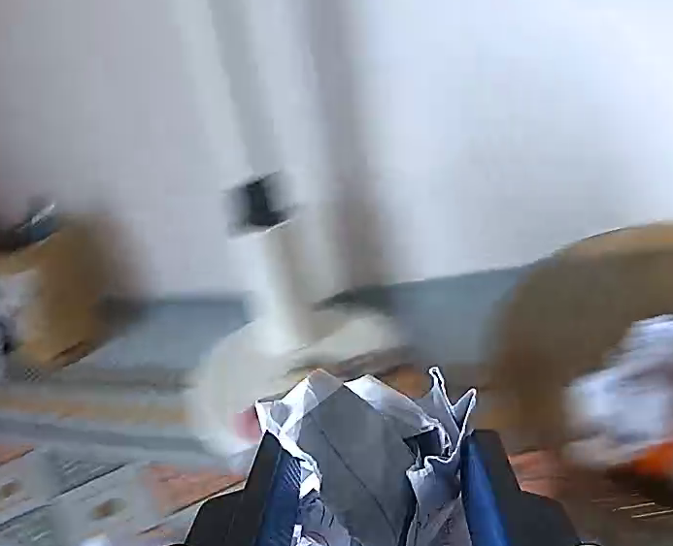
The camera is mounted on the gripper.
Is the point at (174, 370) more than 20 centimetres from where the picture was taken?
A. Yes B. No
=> A
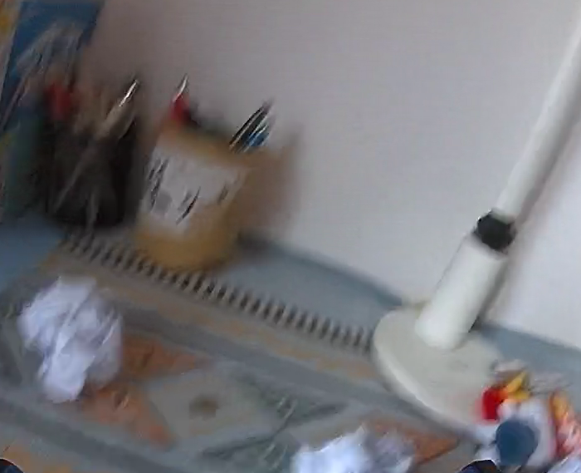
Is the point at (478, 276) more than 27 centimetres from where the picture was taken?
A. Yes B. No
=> A
